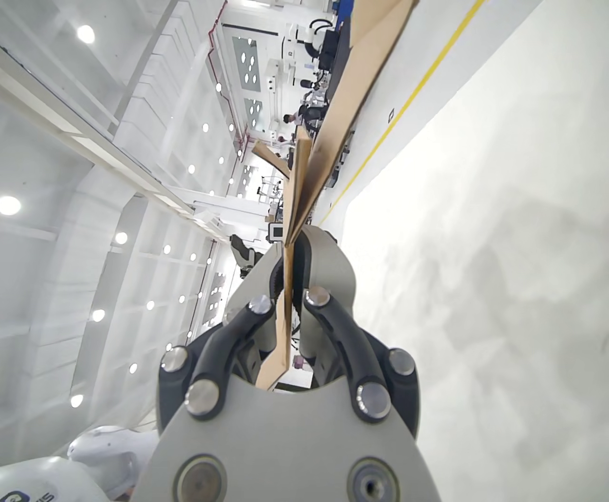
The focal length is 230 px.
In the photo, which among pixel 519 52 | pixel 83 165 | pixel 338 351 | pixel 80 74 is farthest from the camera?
pixel 83 165

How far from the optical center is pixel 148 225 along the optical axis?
4915mm

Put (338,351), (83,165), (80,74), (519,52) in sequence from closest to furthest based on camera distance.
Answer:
(338,351) < (519,52) < (80,74) < (83,165)

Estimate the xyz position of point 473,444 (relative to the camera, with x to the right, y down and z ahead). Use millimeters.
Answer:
(154, 182, 180)

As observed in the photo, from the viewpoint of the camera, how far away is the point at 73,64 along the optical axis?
2.821m

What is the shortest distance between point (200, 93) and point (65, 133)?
3.428 metres

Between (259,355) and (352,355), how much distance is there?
36 mm

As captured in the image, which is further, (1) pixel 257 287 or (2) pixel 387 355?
(1) pixel 257 287

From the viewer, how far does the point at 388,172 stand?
49.6cm

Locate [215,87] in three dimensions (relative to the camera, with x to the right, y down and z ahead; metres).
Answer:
(-2.277, -4.079, 5.861)

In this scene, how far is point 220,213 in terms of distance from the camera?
5414 mm

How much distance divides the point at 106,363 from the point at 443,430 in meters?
5.891

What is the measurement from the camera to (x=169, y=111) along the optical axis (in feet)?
14.604

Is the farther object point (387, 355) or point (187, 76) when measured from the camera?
point (187, 76)

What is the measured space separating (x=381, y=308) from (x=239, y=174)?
24.017 ft

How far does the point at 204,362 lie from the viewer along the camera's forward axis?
0.064 m

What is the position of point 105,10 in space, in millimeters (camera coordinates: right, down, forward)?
(-2978, -3508, 2976)

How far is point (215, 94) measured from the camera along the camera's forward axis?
234.96 inches

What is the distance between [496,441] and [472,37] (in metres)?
1.978

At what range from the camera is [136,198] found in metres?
4.764

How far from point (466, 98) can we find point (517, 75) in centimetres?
7.9

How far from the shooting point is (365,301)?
0.486 meters

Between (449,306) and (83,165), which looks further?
(83,165)
